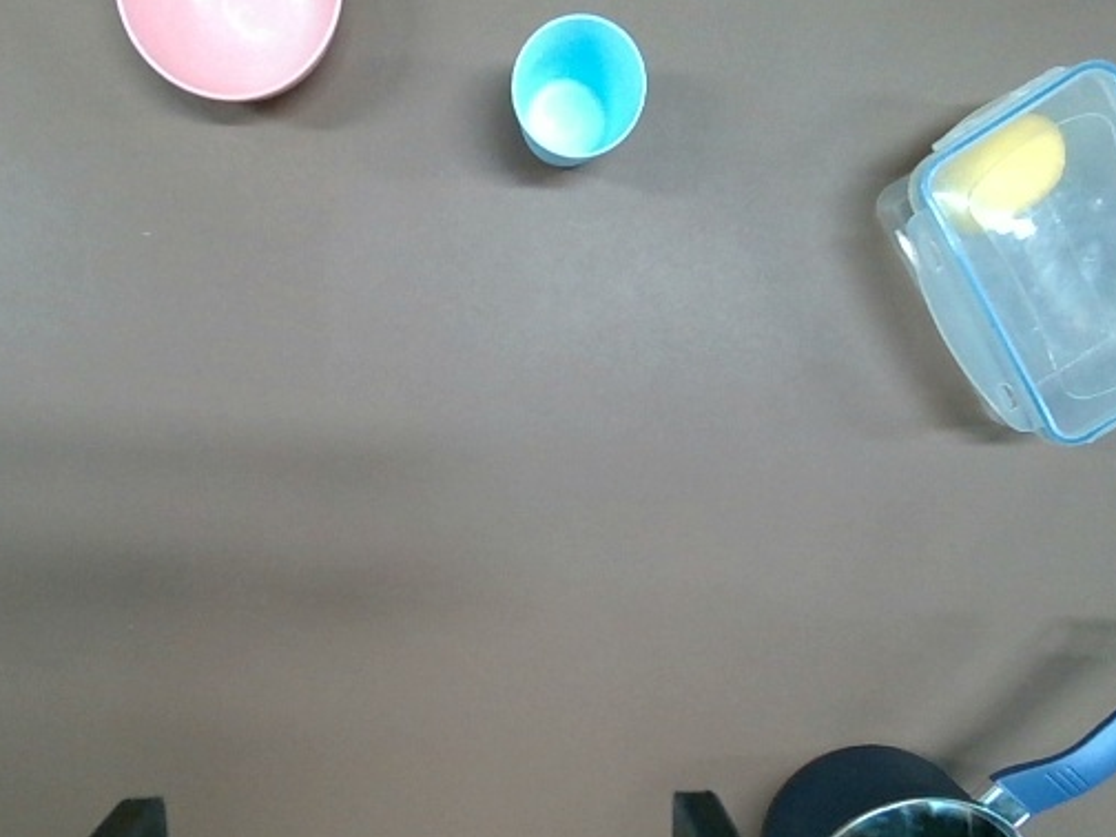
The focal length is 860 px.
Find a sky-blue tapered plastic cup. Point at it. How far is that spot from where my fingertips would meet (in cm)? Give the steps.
Where the fingertips would meet: at (425, 804), depth: about 16.4 cm
Sky-blue tapered plastic cup: at (576, 78), depth: about 55.1 cm
Forward = object depth - fingertip depth = 55.1 - 16.4 = 38.7 cm
Right of the fingertips: about 7.2 cm
Down from the fingertips: about -32.8 cm
Total distance = sqrt(forward^2 + right^2 + down^2) = sqrt(38.7^2 + 7.2^2 + (-32.8)^2) = 51.2 cm
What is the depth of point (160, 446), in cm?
59.8
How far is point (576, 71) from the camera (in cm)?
54.6
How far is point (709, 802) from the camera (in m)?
0.14
